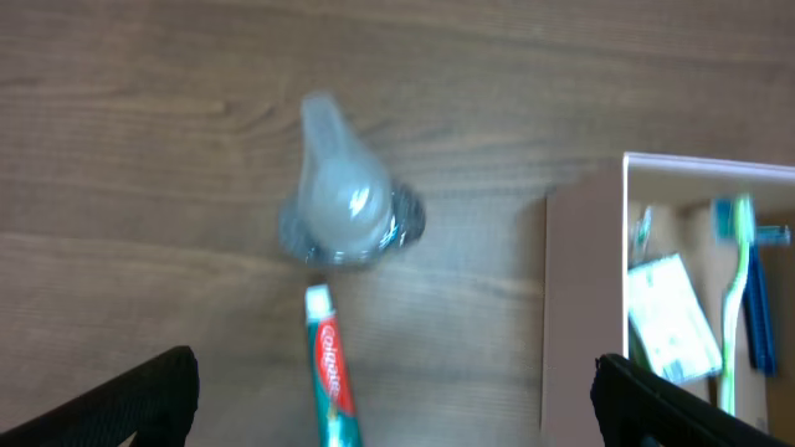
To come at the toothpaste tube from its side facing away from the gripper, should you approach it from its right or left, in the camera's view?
Left
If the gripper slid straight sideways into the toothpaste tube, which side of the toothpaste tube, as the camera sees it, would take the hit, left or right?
Right
